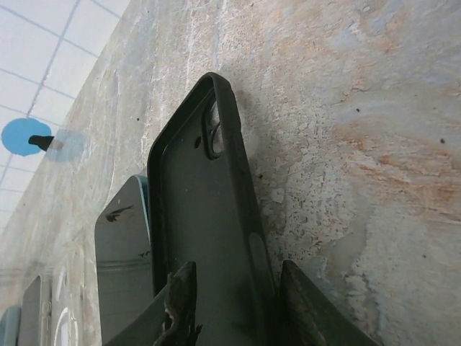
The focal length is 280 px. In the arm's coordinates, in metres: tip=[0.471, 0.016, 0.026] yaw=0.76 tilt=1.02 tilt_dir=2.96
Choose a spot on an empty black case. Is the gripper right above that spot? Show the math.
Empty black case: at (205, 217)
Going straight down, the gripper lands at: (248, 276)
Offset right in the picture ≈ -0.026 m
Offset up in the picture ≈ 0.023 m
Picture right, in the arm's axes = (cos(yaw), sin(yaw)) = (cos(0.76), sin(0.76)) = (0.725, 0.689)
Picture up, in the arm's axes = (-sin(yaw), cos(yaw)) = (-0.689, 0.725)
Move = offset right × picture right + offset up × picture up = -0.026 × (0.725, 0.689) + 0.023 × (-0.689, 0.725) = (-0.035, -0.001) m
Target = tip + move = (0.471, 0.016) + (-0.035, -0.001) = (0.436, 0.015) m
Length of the move = √((-0.035)² + (-0.001)²) = 0.035 m
Lined up (within 0.02 m)? 0.035 ≥ 0.02, so no
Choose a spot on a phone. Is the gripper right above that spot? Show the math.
Phone: at (123, 260)
Going straight down, the gripper lands at: (248, 276)
Offset right in the picture ≈ -0.099 m
Offset up in the picture ≈ 0.005 m
Picture right, in the arm's axes = (cos(yaw), sin(yaw)) = (cos(0.76), sin(0.76)) = (0.725, 0.689)
Picture up, in the arm's axes = (-sin(yaw), cos(yaw)) = (-0.689, 0.725)
Move = offset right × picture right + offset up × picture up = -0.099 × (0.725, 0.689) + 0.005 × (-0.689, 0.725) = (-0.075, -0.065) m
Target = tip + move = (0.471, 0.016) + (-0.075, -0.065) = (0.396, -0.049) m
Length of the move = √((-0.075)² + (-0.065)²) = 0.099 m
Lined up (within 0.02 m)? 0.099 ≥ 0.02, so no
